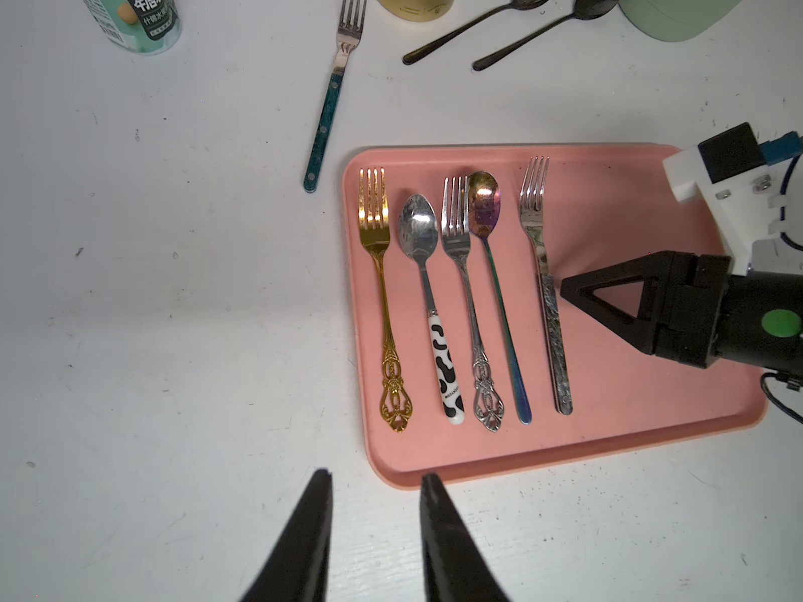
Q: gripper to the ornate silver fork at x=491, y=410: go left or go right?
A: It's right for the ornate silver fork at x=491, y=410.
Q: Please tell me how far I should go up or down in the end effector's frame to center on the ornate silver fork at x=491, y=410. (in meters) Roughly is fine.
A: It's 0.12 m down in the gripper's frame.
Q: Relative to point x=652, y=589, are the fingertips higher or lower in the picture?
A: The fingertips are higher in the picture.
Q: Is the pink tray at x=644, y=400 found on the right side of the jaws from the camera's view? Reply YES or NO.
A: YES.
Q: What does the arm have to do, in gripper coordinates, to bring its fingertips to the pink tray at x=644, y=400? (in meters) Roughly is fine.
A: Move the gripper 0.24 m right, 0.13 m down and 0.17 m forward.
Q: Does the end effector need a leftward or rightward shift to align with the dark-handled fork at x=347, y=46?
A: Left.
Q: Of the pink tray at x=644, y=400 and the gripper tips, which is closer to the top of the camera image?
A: The pink tray at x=644, y=400 is nearer the top of the camera image than the gripper tips.
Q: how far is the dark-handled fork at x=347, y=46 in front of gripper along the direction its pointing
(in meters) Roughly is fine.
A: Still 0.35 m.
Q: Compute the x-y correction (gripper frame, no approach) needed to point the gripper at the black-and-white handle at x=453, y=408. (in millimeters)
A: Go 59 mm right and 110 mm down.
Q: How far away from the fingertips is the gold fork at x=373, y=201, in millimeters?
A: 240 mm from the fingertips.
